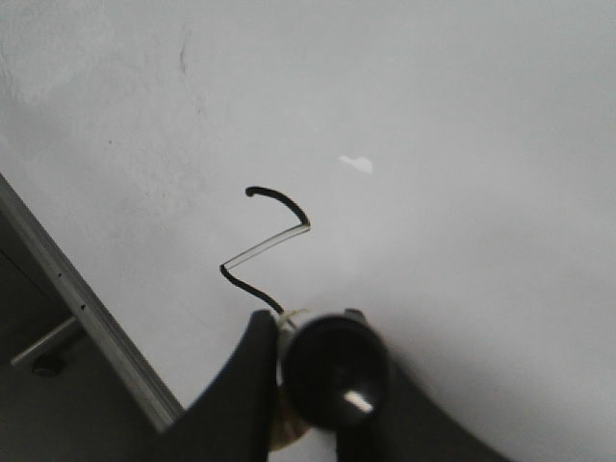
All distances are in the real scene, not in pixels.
From pixel <196, 263> to pixel <64, 64> it is 163 millimetres.
As the crow flies, pixel <551, 319> to the stroke near <285, 200> is 104 millimetres.
When pixel <474, 282> and the stroke near <285, 200> are compared by distance to the camera, the closer is pixel <474, 282>.
Ranking pixel <64, 64> and pixel <196, 263> by depth, the farther comes out as pixel <64, 64>.
